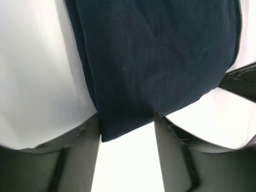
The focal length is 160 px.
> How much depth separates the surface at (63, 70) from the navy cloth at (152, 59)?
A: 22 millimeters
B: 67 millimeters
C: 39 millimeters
C
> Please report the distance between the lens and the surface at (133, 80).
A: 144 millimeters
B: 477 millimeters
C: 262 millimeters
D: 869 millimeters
A
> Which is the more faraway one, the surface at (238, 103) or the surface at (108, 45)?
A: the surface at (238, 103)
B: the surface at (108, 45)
A
